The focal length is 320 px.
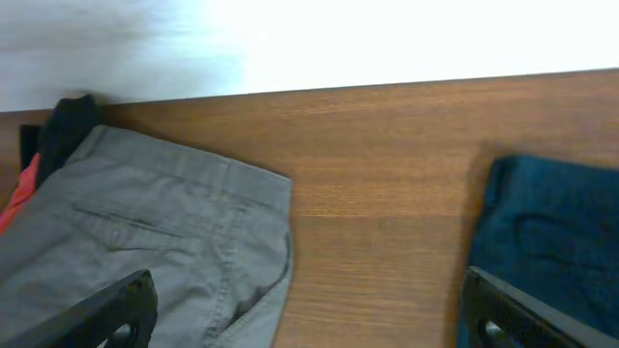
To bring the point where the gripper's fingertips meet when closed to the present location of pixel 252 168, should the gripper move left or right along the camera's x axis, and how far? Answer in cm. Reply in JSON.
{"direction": "left", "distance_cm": 6.3}

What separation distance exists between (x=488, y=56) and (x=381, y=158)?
5.60 inches

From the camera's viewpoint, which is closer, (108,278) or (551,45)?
(551,45)

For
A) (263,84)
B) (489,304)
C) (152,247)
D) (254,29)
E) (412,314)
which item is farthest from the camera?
(263,84)

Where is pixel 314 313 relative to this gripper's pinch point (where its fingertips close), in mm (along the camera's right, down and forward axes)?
(5, 106, 220)

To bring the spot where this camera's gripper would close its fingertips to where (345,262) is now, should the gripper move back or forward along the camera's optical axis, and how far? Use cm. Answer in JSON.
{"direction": "forward", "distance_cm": 22.6}

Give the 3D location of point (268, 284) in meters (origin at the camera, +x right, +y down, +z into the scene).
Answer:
(-0.043, 0.111, 0.318)

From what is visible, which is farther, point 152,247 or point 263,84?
point 263,84

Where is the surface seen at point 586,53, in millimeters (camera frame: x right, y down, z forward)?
(263, -115, 296)

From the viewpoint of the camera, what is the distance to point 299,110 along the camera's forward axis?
36.8 cm

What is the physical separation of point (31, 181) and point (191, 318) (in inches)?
9.32

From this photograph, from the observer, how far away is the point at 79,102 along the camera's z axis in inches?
14.50

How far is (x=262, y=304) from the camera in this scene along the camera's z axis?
30.9cm

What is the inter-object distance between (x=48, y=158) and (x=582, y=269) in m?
0.547

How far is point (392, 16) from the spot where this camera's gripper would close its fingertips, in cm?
23.8

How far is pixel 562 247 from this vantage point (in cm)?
28.7

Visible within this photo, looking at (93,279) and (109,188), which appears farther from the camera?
(109,188)

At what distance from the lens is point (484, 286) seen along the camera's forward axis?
8.4 centimetres

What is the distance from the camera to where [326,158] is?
34.9 cm

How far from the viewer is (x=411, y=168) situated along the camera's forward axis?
0.330 metres

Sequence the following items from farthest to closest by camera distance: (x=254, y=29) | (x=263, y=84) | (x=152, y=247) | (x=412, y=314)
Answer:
(x=263, y=84), (x=152, y=247), (x=412, y=314), (x=254, y=29)

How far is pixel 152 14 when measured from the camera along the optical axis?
25.7 cm

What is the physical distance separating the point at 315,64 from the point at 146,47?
165 millimetres

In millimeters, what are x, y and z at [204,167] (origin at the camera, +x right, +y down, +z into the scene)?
(-119, -8, 352)

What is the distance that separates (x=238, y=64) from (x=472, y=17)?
0.220 meters

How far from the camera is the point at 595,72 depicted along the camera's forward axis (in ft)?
1.046

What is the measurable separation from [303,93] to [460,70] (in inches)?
6.81
